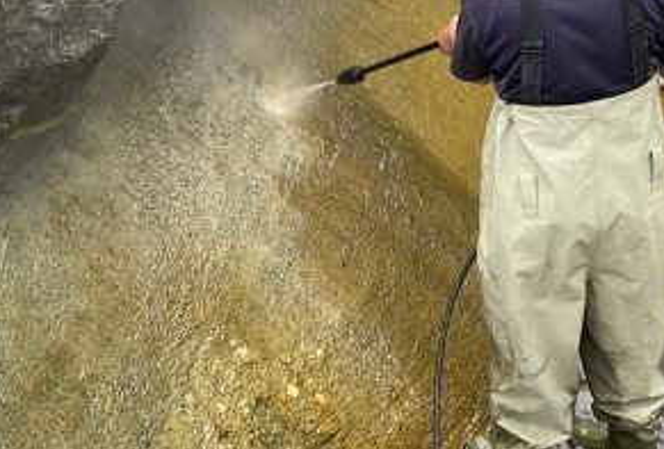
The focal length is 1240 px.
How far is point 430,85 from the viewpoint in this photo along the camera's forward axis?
5534 mm

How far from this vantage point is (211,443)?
420cm

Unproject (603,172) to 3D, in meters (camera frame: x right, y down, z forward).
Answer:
(0.78, -0.15, 3.50)

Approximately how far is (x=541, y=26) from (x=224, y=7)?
217cm

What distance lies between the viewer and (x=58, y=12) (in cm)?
426

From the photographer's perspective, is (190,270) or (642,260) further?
(190,270)

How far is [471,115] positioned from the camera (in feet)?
18.3

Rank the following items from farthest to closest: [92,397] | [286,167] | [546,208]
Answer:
[286,167], [92,397], [546,208]

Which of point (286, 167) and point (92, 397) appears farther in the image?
point (286, 167)

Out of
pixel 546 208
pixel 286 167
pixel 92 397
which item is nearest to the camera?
pixel 546 208

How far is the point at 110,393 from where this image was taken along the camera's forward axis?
4.18m

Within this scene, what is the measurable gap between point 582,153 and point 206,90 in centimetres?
193

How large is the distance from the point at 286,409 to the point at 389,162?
1250 millimetres

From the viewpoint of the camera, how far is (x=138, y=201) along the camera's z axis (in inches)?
180

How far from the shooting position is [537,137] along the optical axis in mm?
3458

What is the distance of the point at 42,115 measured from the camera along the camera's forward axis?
14.8 feet

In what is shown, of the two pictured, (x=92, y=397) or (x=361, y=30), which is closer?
(x=92, y=397)

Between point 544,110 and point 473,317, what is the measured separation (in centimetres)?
159

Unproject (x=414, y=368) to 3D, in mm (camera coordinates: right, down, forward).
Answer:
(308, 532, 4640)

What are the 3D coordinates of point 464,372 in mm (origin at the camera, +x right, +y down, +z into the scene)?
(501, 559, 4698)

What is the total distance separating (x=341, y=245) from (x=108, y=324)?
955mm

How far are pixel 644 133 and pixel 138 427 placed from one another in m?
1.88

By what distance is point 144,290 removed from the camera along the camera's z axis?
14.4 feet
